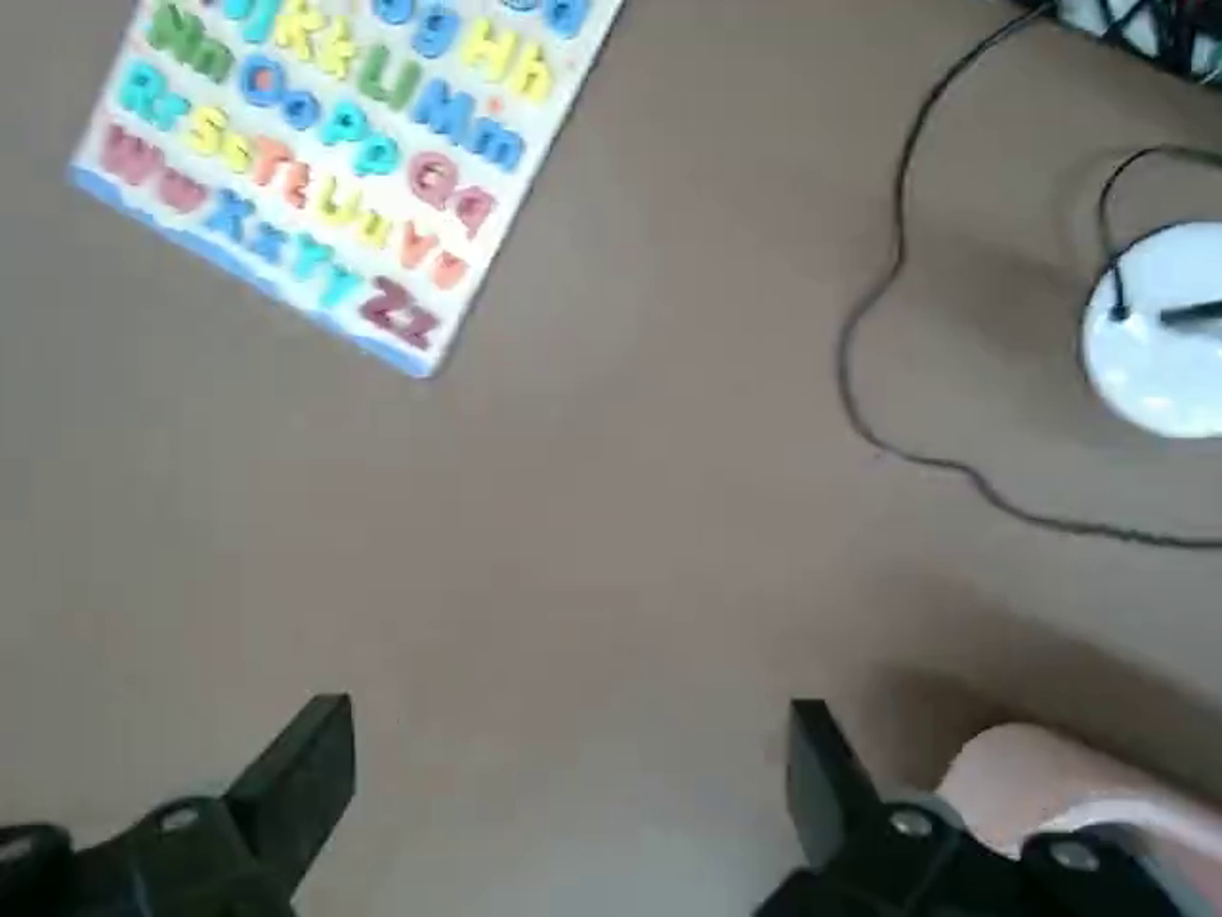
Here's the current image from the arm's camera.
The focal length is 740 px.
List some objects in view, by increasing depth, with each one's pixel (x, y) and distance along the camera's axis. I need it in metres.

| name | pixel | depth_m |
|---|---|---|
| black cable | [1196, 155] | 0.473 |
| white round base | [1165, 381] | 0.480 |
| colorful alphabet puzzle board | [363, 165] | 0.514 |

